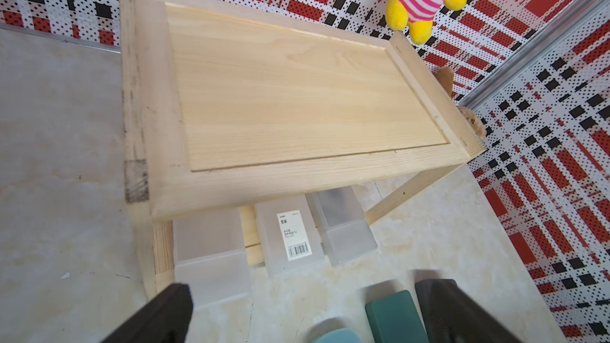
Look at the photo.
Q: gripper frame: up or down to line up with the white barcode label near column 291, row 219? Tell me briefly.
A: It's down.
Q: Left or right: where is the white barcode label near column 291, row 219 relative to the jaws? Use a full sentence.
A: Relative to my fingers, the white barcode label near column 291, row 219 is on my left.
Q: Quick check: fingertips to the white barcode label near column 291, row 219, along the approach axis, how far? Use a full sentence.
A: Depth-wise, along the approach, the white barcode label near column 291, row 219 lies in front of the fingers by 0.198m.
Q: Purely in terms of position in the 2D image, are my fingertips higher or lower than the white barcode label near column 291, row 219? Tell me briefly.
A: The fingertips are lower in the 2D image.
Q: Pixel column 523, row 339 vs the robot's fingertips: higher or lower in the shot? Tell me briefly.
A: In the shot, pixel column 523, row 339 appears lower than the robot's fingertips.
